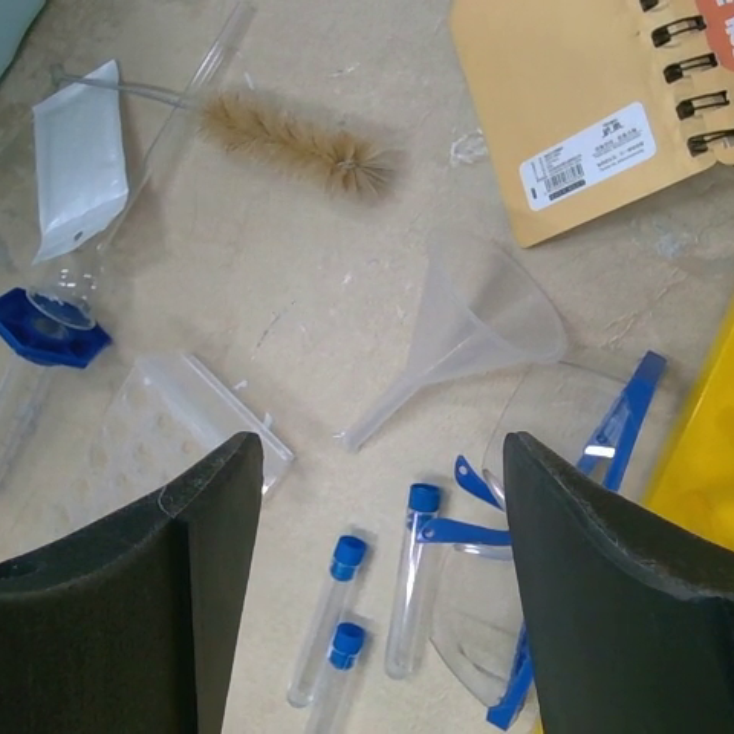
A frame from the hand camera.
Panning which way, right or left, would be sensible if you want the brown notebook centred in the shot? right
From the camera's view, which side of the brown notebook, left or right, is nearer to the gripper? left
